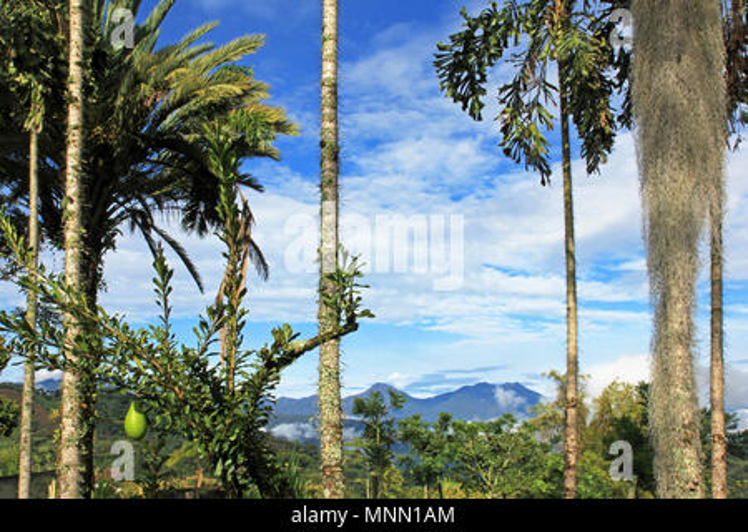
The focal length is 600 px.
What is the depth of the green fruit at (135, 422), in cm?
287.3
